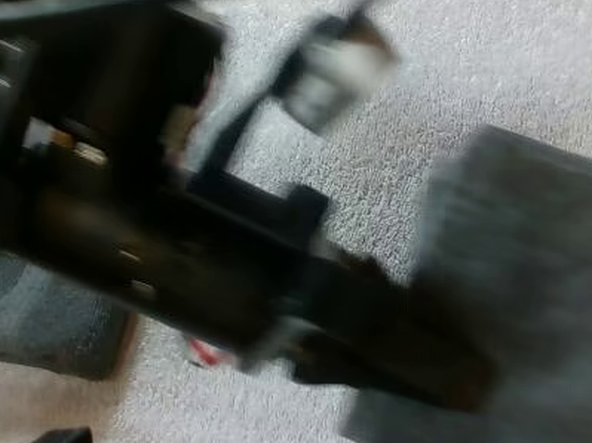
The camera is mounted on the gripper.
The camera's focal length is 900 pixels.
**Question:** Report the depth value at the spot at (43, 191). Answer in mm. Just the number.
**Answer:** 291

**Question:** Tell me the distance between the camera and the spot at (389, 420). Answer in mm. Just the number.
**Answer:** 434

**Question:** What's the range from the camera to the spot at (494, 337) in mm? Just the number.
**Answer:** 423

**Question:** Estimate the real-world distance between the spot at (208, 297) and the spot at (537, 402). Answer in mm. Just the number.
**Answer:** 176

**Question:** how about the spot at (478, 25), is it farther than 1000 mm from the camera
**Answer:** no

